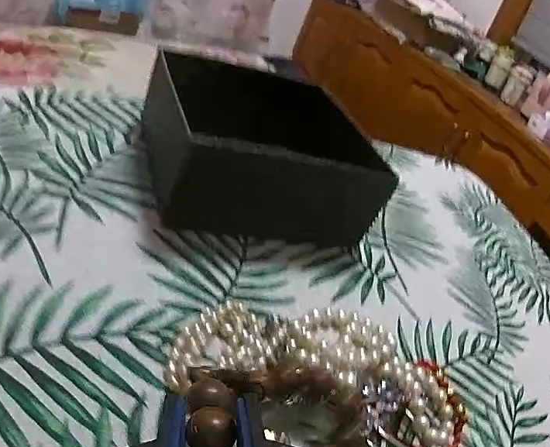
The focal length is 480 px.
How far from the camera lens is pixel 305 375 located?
186mm

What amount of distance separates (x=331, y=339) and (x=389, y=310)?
2.23 inches

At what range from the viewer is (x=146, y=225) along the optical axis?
9.60 inches

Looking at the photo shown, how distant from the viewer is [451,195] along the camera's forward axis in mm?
450

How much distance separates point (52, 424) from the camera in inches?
5.60

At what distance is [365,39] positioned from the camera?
190.6 cm

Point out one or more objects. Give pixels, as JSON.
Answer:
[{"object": "wooden bead bracelet", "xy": [211, 430]}, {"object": "red beaded bracelet", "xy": [459, 410]}]

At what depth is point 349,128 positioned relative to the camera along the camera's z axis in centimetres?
32.2

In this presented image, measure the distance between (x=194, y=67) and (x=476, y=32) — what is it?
1.838m

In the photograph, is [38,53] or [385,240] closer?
[385,240]

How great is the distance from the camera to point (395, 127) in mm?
1763

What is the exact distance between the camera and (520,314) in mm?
334

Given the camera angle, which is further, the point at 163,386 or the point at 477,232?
the point at 477,232

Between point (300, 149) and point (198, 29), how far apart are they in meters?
1.923

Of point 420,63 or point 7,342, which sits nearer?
point 7,342

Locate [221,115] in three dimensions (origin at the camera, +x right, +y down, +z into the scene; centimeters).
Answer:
(-3.7, -7.8, 33.8)

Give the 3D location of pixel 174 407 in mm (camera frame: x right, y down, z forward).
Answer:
(-24, 44, 107)
